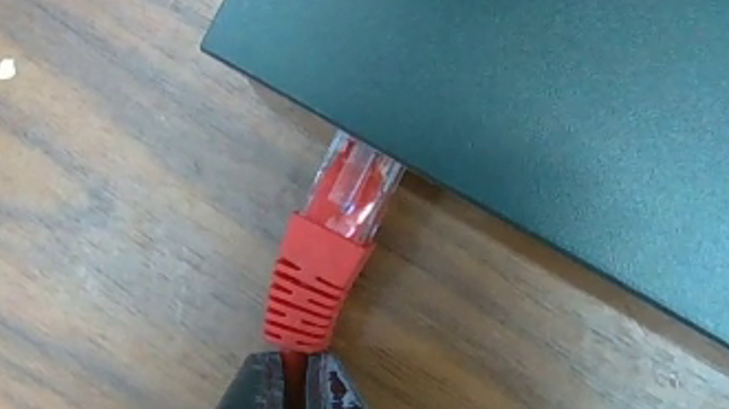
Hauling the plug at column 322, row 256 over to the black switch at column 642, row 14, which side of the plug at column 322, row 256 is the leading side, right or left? right
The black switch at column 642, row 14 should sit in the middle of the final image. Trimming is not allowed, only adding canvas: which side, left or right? right
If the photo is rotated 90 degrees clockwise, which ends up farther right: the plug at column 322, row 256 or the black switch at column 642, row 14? the black switch
